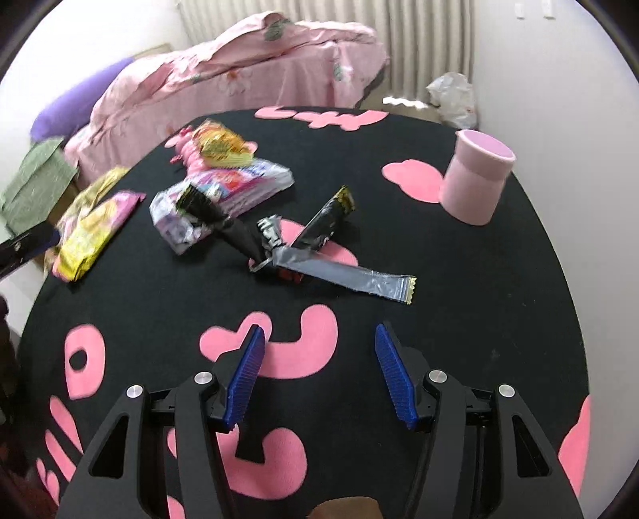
Give the 3D distance separating the surface at column 294, row 176 and the surface at column 419, row 373.
a) 13.9 inches
b) 2.2 inches
c) 7.6 inches
d) 4.1 inches
c
From the camera's point of view, is the surface at column 294, row 176 or the surface at column 376, row 458 farther away?
a) the surface at column 376, row 458
b) the surface at column 294, row 176
b
How far would I have to move to get from the surface at column 376, row 458 to the surface at column 487, row 199 in a straight line?
a) 10.6 inches
b) 7.4 inches
b
Tell me the distance from the viewpoint to the surface at column 419, row 373.
a) 3.1 inches
b) 4.7 inches
a
Distance between the surface at column 359, row 477 and the surface at column 487, row 280 please
a) 1.8 inches
b) 10.0 inches
c) 3.2 inches
d) 5.6 inches
d
From the camera's point of view, is the surface at column 487, row 199 more than 4 inches away?
a) No
b) Yes
b
How far away does the surface at column 494, row 189 sit from the point where this was shot?
a) 3.1 inches
b) 5.8 inches
b
